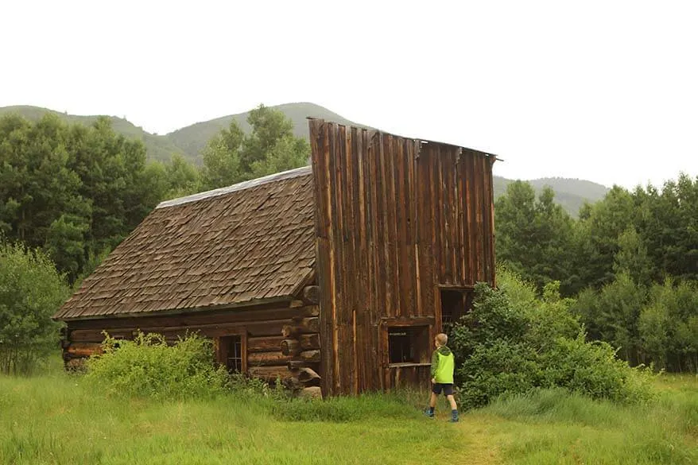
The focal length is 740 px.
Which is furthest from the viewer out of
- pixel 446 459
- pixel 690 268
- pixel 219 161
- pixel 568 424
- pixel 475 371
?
pixel 219 161

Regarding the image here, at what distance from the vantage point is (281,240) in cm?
1731

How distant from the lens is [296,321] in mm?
15352

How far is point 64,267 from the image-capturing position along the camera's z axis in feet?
114

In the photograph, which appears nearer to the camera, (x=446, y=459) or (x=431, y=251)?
(x=446, y=459)

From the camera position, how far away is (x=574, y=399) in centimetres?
1463

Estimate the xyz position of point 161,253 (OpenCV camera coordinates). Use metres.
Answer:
(-5.41, 0.60, 21.42)

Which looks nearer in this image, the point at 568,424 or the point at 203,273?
the point at 568,424

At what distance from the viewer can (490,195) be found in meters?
20.0

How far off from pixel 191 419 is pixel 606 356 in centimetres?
978

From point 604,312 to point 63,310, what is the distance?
25105 mm

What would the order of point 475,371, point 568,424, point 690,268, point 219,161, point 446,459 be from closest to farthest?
1. point 446,459
2. point 568,424
3. point 475,371
4. point 690,268
5. point 219,161

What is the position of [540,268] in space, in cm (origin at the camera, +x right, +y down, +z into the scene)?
(1066, 200, 4131)

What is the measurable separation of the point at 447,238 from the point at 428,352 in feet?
9.65

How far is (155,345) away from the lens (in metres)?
16.7

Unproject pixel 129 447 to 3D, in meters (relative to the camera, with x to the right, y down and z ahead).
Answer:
(-2.98, 2.91, 10.05)

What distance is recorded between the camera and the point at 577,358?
16516mm

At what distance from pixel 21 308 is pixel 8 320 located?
0.59 m

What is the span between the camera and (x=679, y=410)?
49.8 ft

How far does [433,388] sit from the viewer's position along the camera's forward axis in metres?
14.5

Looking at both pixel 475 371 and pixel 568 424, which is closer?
pixel 568 424

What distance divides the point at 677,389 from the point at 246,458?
61.7ft

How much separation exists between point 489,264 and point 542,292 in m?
22.3
